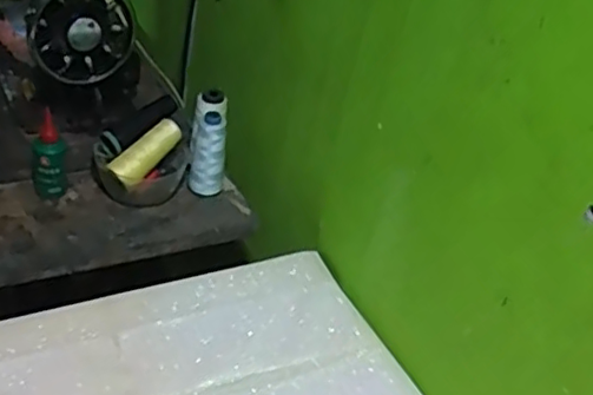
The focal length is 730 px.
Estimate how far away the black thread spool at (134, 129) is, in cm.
94.8
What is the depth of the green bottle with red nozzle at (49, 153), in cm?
91.5
